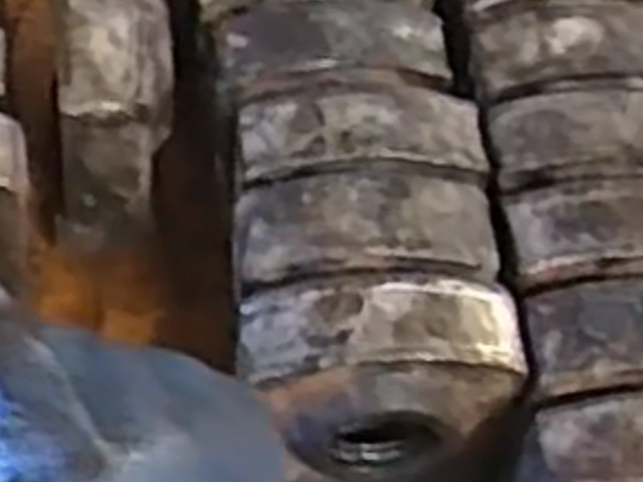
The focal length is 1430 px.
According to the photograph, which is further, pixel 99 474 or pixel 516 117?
pixel 516 117

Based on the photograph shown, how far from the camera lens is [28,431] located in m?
0.331

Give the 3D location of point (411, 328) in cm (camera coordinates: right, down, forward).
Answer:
(5.2, 5.1, 83.6)

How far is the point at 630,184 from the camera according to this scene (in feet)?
3.037

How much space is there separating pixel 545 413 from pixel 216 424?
0.509 meters

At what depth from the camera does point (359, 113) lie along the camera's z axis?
92.5 centimetres

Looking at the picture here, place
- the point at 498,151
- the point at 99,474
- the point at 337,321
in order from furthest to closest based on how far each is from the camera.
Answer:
the point at 498,151 > the point at 337,321 > the point at 99,474

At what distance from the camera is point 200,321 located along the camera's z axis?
1069 mm

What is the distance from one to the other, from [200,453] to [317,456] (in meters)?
0.518

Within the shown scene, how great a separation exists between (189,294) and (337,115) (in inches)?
8.80

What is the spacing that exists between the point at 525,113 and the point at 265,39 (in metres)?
0.181

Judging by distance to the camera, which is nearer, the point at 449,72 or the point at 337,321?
the point at 337,321

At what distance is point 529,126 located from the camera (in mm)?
948

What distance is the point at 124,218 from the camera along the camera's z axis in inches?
40.68

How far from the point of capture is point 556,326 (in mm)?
865

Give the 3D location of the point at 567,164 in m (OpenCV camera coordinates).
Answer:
(0.158, -0.049, 0.933)

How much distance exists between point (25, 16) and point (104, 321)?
31.1 centimetres

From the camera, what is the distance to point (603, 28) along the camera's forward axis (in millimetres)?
1002

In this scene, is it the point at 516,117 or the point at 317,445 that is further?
the point at 516,117

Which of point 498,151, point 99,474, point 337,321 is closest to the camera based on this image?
point 99,474

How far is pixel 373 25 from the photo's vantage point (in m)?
0.984

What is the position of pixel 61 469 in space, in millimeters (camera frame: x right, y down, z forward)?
(-60, 53, 327)

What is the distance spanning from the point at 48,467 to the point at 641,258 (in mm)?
623
